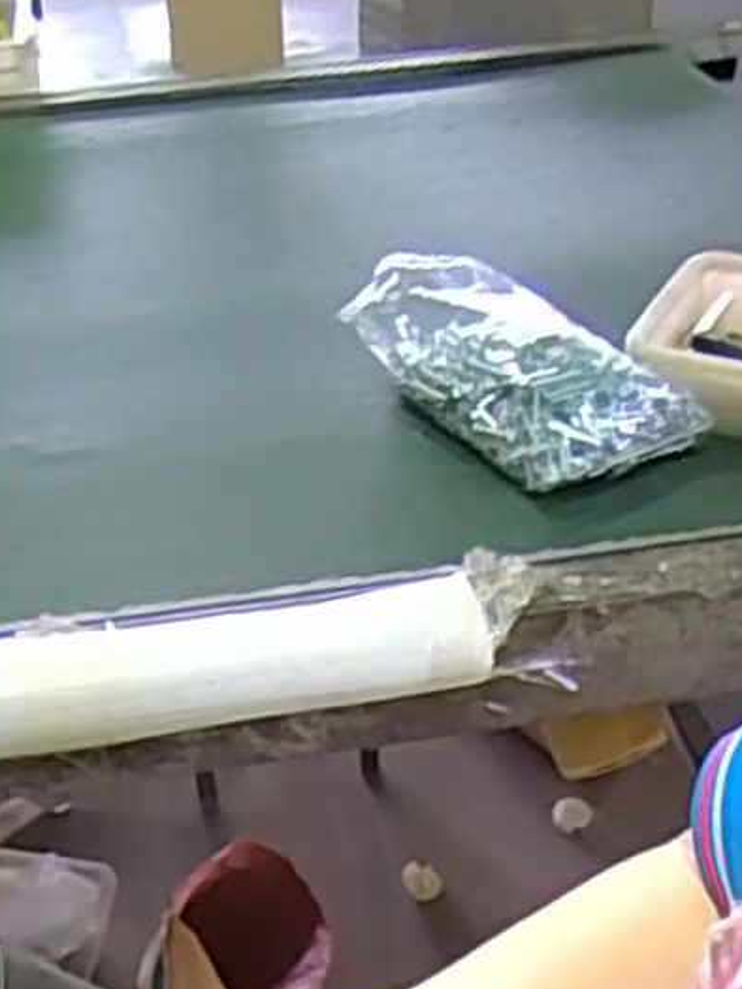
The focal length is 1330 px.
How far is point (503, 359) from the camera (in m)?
0.968
